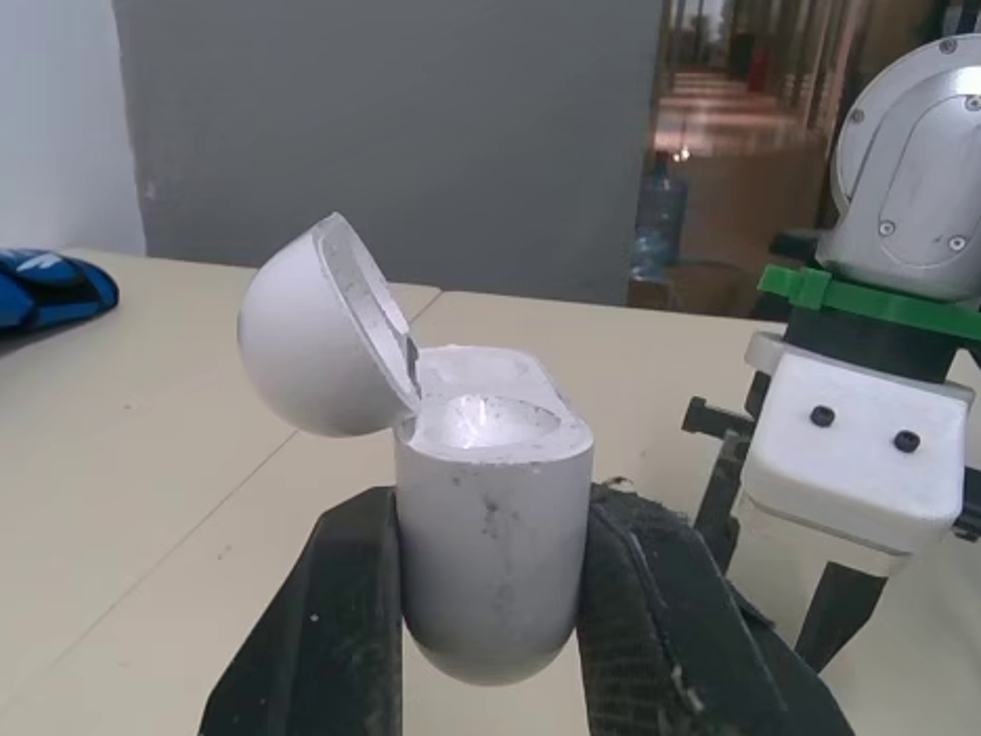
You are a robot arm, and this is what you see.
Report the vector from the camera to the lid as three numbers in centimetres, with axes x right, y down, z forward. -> (-1.0, -1.1, 8.2)
